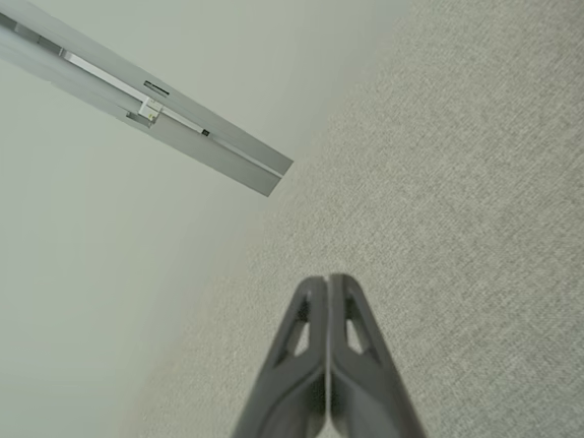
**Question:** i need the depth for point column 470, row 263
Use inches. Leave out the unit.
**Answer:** 8.3

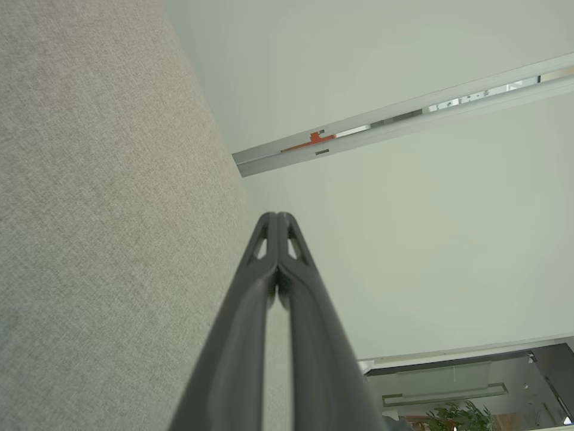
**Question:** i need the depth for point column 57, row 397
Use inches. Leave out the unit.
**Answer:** 5.5

